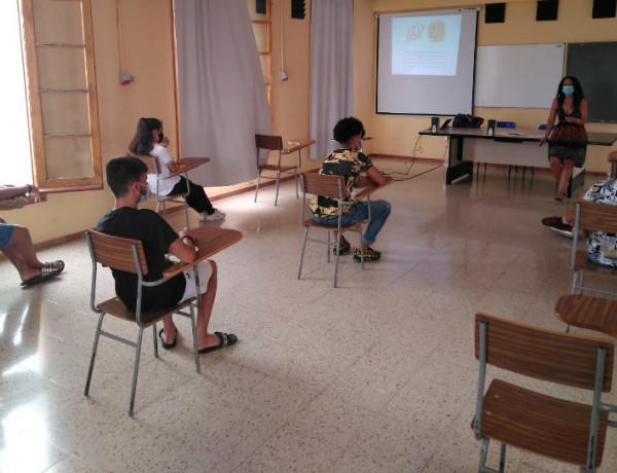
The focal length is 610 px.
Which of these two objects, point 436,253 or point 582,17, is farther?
point 582,17

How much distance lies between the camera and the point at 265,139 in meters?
6.73

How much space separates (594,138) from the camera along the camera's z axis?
681 centimetres

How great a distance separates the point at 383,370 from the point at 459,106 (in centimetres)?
686

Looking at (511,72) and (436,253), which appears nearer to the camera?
(436,253)

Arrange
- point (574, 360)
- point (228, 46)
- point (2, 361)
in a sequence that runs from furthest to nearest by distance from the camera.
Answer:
point (228, 46) → point (2, 361) → point (574, 360)

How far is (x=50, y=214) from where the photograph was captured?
5199mm

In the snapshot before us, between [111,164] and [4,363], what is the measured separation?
1.31m

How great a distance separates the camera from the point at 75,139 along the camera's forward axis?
5207 millimetres

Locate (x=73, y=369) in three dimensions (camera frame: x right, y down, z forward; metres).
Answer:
(-1.19, 0.67, 3.07)

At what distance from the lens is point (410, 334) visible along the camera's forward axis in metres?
3.44

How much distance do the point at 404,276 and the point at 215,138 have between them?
2996 millimetres

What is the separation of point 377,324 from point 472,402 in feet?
3.05

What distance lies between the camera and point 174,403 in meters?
2.76

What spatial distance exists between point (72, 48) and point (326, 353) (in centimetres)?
351

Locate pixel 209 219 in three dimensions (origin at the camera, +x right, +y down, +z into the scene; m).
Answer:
(-1.00, -0.17, 6.07)

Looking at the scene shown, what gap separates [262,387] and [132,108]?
145 inches

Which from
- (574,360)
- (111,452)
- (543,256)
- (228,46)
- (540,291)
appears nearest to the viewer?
(574,360)

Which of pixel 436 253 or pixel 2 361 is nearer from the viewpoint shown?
pixel 2 361

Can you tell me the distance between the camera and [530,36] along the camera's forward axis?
8297 millimetres

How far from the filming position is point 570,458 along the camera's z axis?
173 centimetres

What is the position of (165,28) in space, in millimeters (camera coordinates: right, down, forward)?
(-1397, -2028, 5895)

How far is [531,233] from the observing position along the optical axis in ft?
17.9
